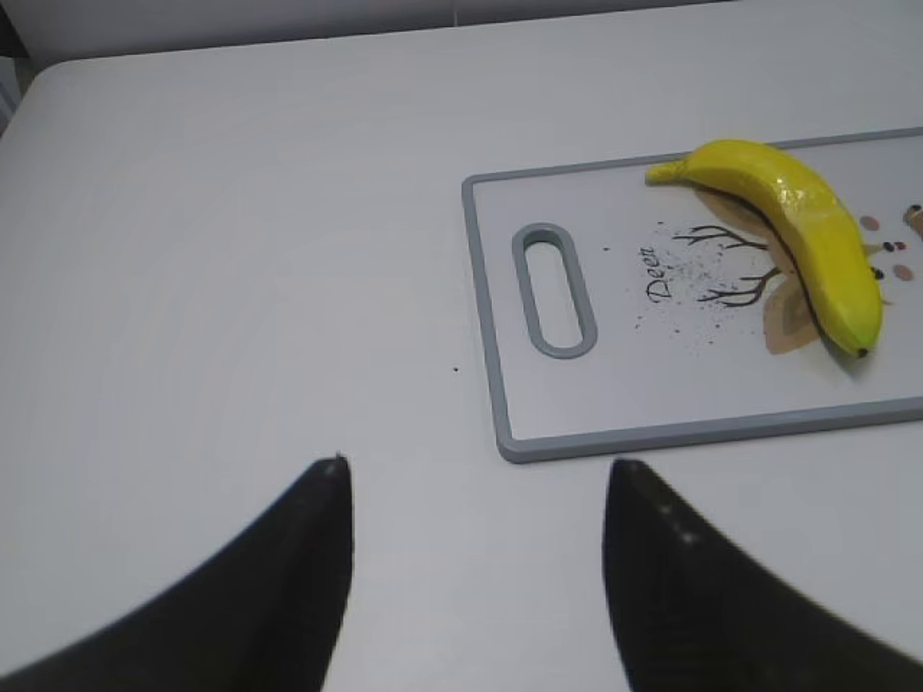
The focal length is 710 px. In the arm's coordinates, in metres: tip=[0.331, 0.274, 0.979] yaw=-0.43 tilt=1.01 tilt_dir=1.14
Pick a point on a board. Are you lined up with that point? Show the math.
Board: at (491, 361)
Spot straight below the gripper: below the image
Error right in the image ≈ 0.010 m
Error up in the image ≈ 0.188 m
Image right, in the arm's axes = (cos(yaw), sin(yaw)) = (cos(-0.43), sin(-0.43)) = (0.909, -0.417)
Image up, in the arm's axes = (-sin(yaw), cos(yaw)) = (0.417, 0.909)
Move = error right · image right + error up · image up = 0.010 · (0.909, -0.417) + 0.188 · (0.417, 0.909) = (0.087, 0.167) m
New position = tip + move = (0.331, 0.274) + (0.087, 0.167) = (0.418, 0.441) m
Length of the move = √(0.087² + 0.167²) = 0.188 m
Lined up (within 0.02 m)? 0.188 ≥ 0.02, so no
